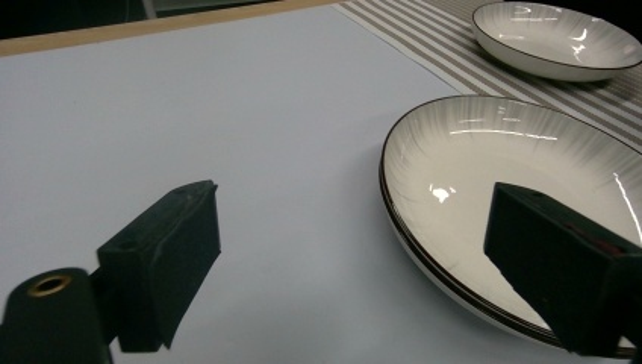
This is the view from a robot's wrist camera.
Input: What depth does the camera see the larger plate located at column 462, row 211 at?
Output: 0.215 m
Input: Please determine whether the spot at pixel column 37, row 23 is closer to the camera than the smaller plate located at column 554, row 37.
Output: no
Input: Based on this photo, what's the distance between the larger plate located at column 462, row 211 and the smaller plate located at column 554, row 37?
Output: 0.363 m
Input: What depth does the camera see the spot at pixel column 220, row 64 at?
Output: 0.338 m
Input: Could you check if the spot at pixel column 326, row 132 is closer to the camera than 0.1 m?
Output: no
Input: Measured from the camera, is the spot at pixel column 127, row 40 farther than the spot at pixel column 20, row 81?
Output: yes
